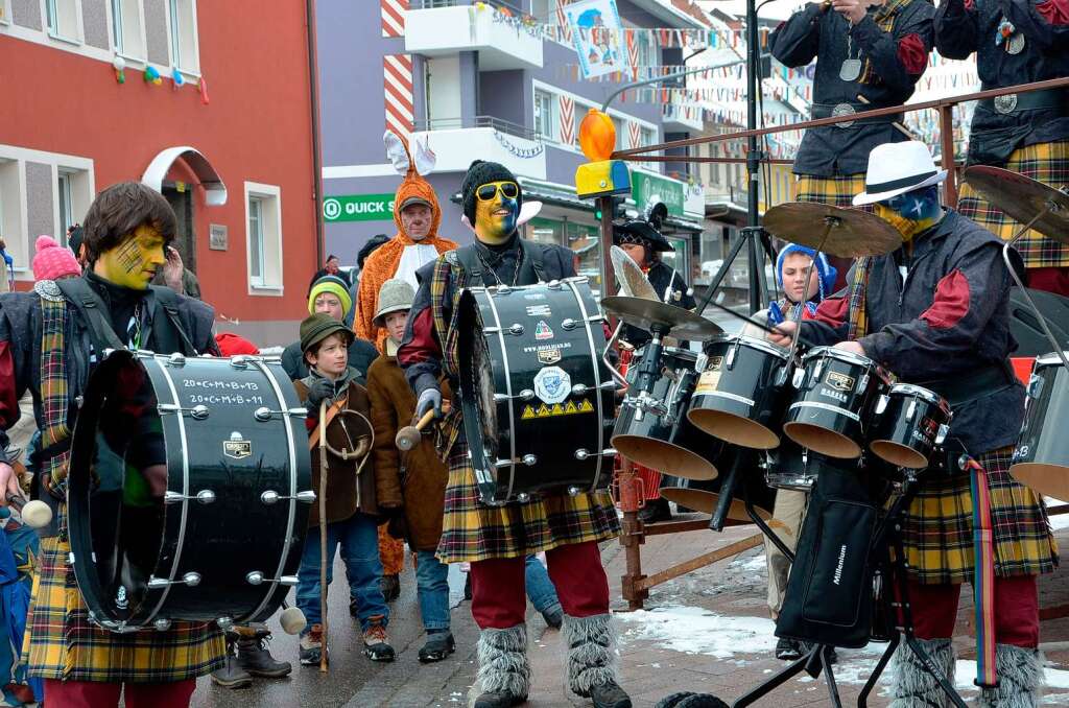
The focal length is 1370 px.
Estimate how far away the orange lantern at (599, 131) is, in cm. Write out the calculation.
Opposite edges: (597, 108), (597, 161)
Real size ≈ 27.7 cm
Apparent size = 161 - 108 = 53 px
Depth = focal length * real size / apparent size = 1370 * 27.7 / 53 = 716.0 cm
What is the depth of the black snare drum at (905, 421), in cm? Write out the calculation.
Opposite edges: (921, 386), (901, 468)
Real size ≈ 24.5 cm
Apparent size = sqrt((921 - 901)^2 + (468 - 386)^2) = 84 px
Depth = focal length * real size / apparent size = 1370 * 24.5 / 84 = 399.6 cm
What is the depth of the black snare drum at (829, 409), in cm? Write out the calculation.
Opposite edges: (850, 352), (814, 452)
Real size ≈ 30.8 cm
Apparent size = sqrt((850 - 814)^2 + (452 - 352)^2) = 106 px
Depth = focal length * real size / apparent size = 1370 * 30.8 / 106 = 398.1 cm
